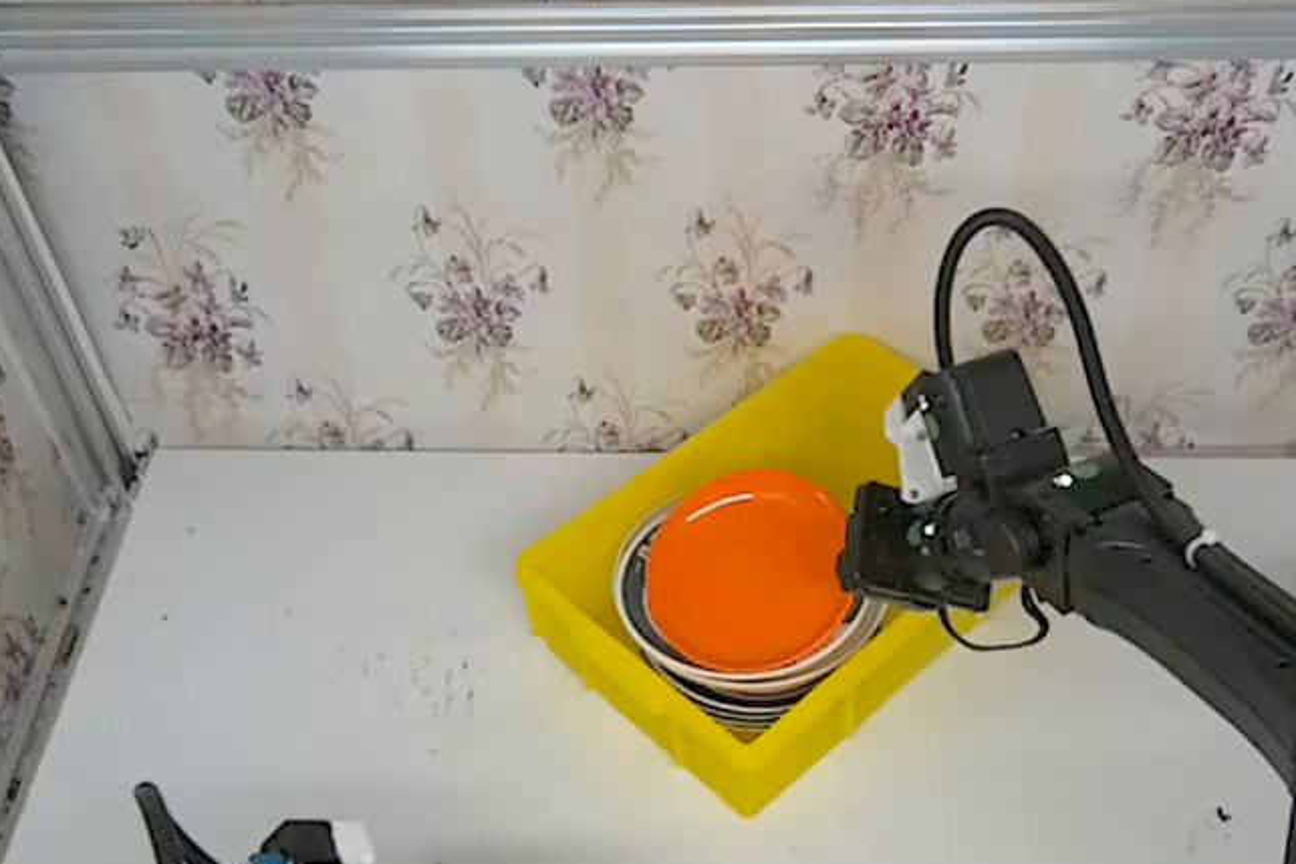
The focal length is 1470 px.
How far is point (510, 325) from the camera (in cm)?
120.2
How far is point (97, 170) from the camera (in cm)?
112.0
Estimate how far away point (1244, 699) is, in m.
0.649
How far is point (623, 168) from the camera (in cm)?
111.6
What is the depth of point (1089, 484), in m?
0.756
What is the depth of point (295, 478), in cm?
125.7
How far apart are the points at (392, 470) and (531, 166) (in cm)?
29.9
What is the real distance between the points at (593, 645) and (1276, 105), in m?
0.631
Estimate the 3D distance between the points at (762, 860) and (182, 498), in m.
0.596
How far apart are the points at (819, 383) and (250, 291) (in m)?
0.462
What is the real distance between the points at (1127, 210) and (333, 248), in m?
0.622
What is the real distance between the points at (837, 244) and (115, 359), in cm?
59.6
